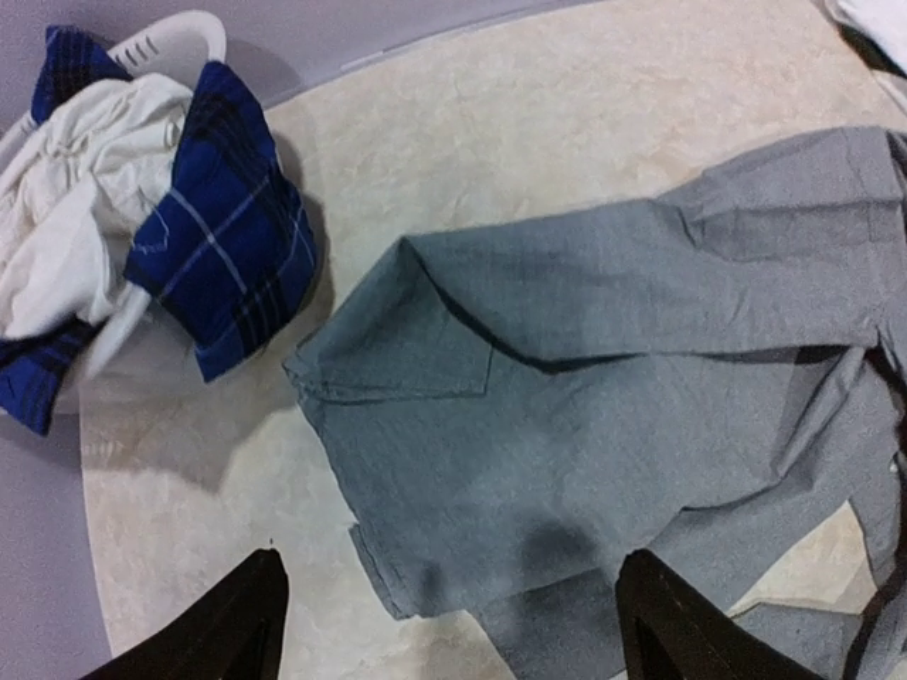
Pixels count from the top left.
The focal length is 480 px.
How far must I push the gripper forward so the fingertips line up with the white cloth seen at (x=89, y=176) (centimetres)?
=> 17.0
Work out how far left or right the white cloth seen at (x=89, y=176) is from the claw. (Unit: centimetres) Count right as positive.
=> -20.9
Which way, up or down in the wrist camera picture, should the jaws move so they point straight at the white cloth seen at (x=89, y=176)?
=> up
